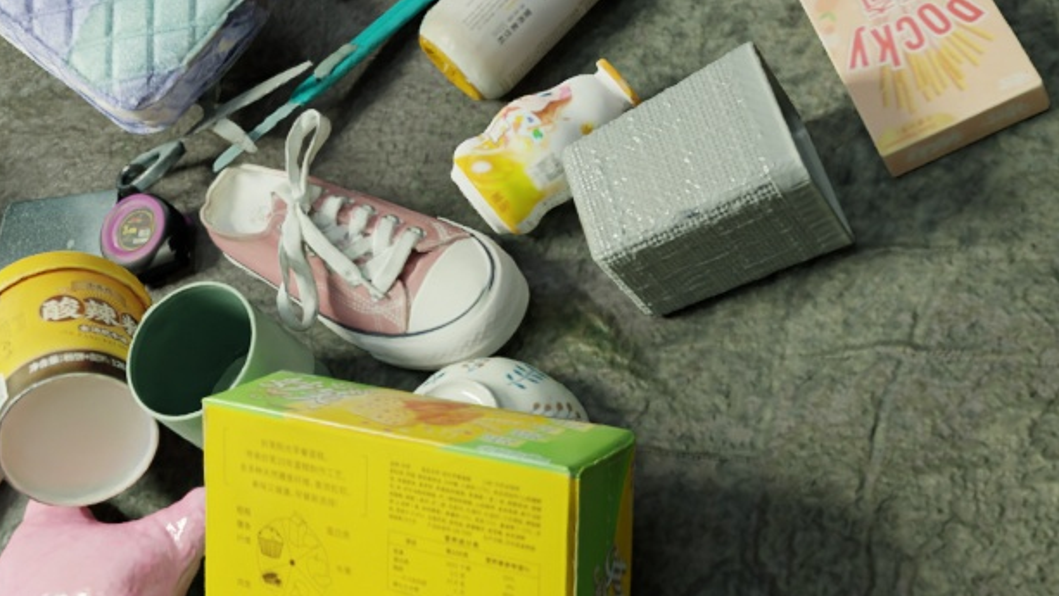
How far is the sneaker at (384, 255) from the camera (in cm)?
91.6
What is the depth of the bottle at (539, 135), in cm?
89.0
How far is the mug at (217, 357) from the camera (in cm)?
89.7
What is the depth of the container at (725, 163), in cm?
81.5
